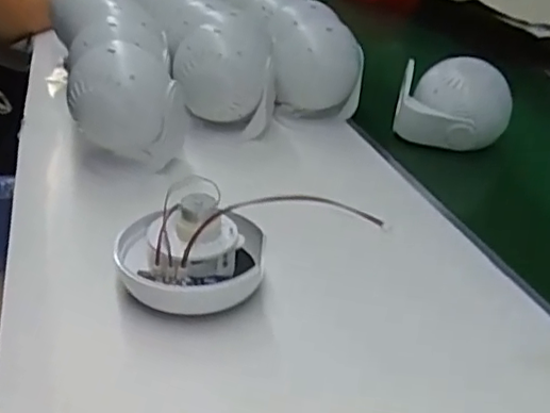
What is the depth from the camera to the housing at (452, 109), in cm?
76.4
